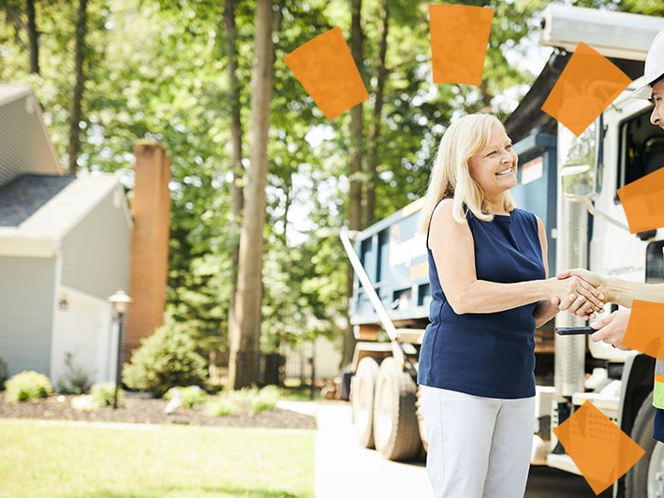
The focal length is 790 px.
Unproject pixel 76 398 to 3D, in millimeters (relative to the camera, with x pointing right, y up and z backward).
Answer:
(-4437, -2595, -13949)

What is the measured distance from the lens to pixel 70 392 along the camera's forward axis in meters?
17.3

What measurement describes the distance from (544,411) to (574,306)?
3.04 m

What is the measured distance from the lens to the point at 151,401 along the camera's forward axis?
1443 cm

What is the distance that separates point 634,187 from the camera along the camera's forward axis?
14.9 feet

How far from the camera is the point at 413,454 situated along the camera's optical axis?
7765mm

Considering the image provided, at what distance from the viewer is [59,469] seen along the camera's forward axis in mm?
7388

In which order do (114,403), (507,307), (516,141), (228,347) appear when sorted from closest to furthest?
(507,307) → (516,141) → (114,403) → (228,347)

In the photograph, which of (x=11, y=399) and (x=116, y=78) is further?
(x=116, y=78)

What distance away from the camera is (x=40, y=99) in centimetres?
2790

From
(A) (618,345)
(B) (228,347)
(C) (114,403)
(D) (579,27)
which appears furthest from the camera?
(B) (228,347)

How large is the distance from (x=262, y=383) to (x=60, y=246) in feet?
20.3

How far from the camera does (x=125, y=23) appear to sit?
31876 millimetres

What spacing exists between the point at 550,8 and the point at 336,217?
21.6 m

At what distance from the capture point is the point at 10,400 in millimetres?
14039

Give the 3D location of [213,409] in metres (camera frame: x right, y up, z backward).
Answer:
(-1.84, -2.49, -12.38)

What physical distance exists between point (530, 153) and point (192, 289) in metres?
28.6

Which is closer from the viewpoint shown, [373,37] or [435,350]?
[435,350]

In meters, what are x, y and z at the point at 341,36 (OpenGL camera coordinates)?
(0.04, 0.89, -3.33)

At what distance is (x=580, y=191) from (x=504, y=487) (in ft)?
6.60

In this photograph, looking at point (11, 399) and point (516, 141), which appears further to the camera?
point (11, 399)

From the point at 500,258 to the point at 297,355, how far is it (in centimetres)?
3510

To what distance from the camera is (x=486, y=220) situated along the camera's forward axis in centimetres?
261
